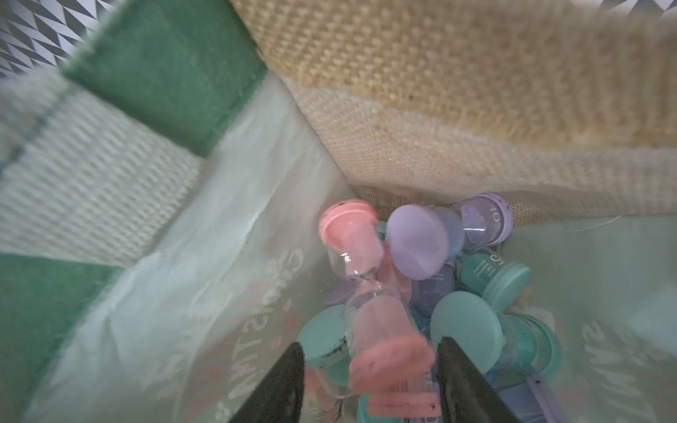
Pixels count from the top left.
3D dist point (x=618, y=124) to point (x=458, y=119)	4 cm
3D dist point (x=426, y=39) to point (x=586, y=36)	4 cm
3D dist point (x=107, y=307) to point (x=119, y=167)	4 cm
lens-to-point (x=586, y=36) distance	6 cm
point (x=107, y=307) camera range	8 cm
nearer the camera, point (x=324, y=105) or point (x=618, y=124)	point (x=618, y=124)
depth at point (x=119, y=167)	7 cm
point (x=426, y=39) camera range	6 cm
